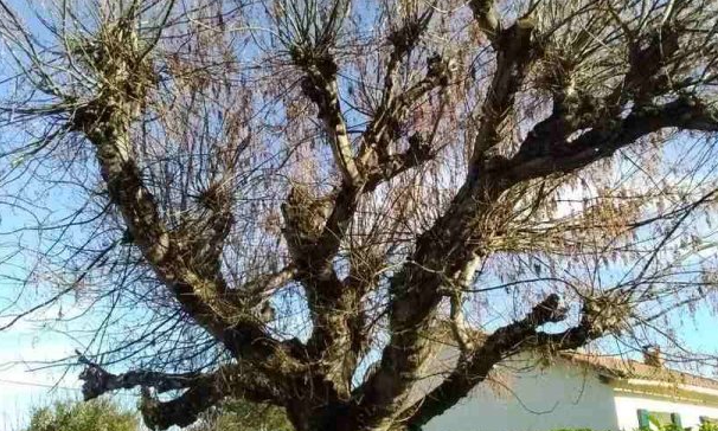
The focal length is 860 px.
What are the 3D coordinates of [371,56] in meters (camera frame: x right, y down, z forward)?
(0.11, -1.45, 7.77)

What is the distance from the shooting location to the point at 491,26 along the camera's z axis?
255 inches

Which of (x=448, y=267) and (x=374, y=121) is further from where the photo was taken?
(x=374, y=121)

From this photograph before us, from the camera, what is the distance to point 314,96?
7.24 meters

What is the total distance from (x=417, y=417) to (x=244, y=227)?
223 cm

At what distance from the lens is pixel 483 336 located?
22.9 feet

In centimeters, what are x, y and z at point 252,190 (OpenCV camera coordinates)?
(-94, -23, 764)

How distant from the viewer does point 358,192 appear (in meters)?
7.06

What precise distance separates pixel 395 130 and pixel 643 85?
2545 millimetres

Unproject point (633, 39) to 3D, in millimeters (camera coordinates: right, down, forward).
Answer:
(1808, -1160, 5595)

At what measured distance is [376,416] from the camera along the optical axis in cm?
691

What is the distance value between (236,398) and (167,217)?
1682mm

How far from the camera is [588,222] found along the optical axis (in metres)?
6.68

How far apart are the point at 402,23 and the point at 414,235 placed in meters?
2.05

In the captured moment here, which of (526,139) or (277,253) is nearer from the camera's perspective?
(526,139)

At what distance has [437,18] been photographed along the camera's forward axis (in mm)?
7750

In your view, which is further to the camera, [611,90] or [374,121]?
[374,121]

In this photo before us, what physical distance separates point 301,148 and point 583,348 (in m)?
3.12

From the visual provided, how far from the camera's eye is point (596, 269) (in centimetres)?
638

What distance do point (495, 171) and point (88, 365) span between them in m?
3.72

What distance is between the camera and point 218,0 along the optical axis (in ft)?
24.9
